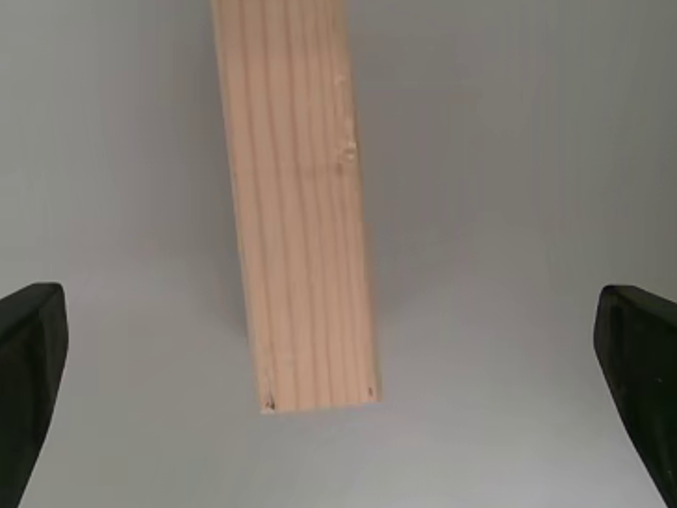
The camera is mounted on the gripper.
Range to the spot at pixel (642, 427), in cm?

Roughly 10.1 cm.

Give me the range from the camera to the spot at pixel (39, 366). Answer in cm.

Roughly 9.4 cm.

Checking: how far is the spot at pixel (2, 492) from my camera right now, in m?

Roughly 0.086 m.

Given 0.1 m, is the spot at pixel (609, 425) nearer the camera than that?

No.

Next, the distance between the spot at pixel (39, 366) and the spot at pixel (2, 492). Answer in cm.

Roughly 1.6 cm.

